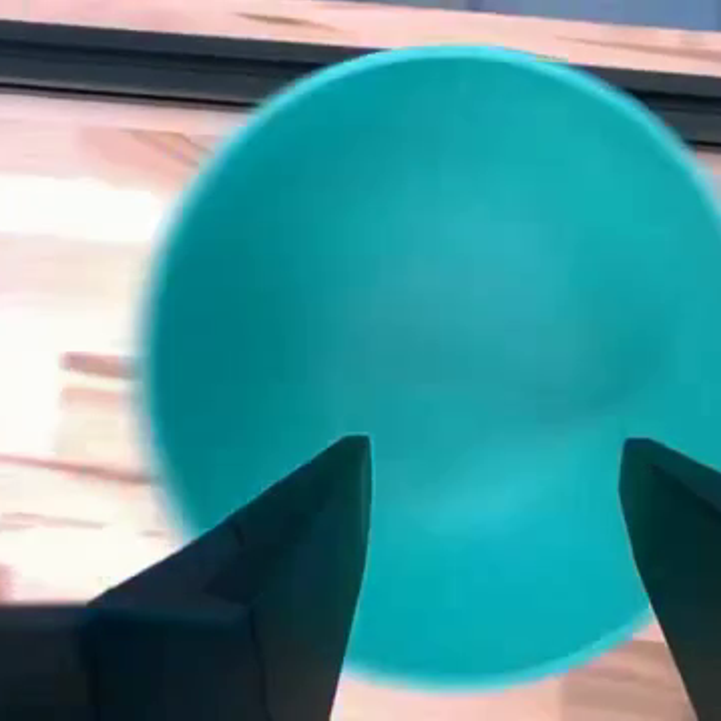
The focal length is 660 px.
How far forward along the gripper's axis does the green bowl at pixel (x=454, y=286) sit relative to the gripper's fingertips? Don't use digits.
one hundred forty-two millimetres
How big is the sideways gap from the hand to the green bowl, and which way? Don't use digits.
four millimetres to the left
